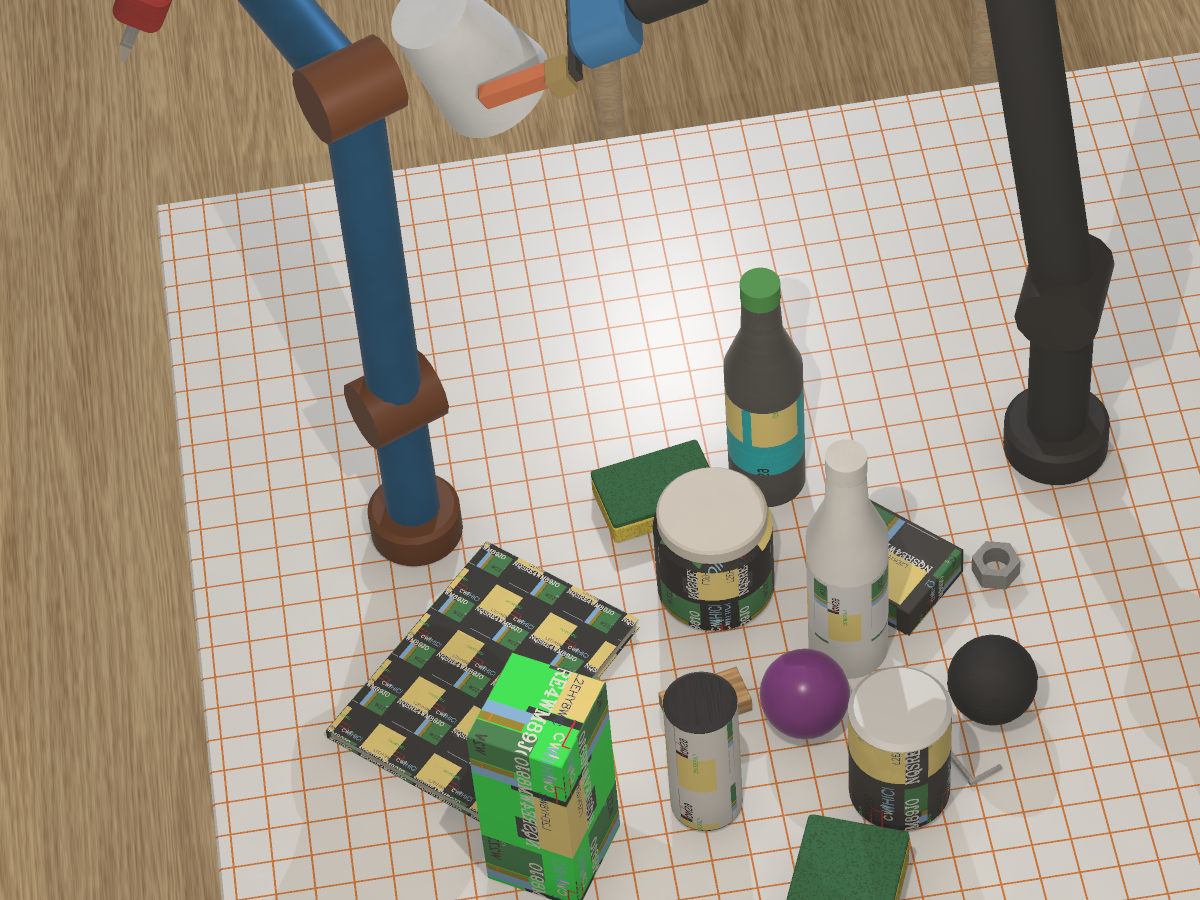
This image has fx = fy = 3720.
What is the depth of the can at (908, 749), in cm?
262.6
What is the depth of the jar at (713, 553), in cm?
283.0
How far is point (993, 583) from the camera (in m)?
2.831
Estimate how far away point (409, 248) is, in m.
3.089
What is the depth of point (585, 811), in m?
2.624
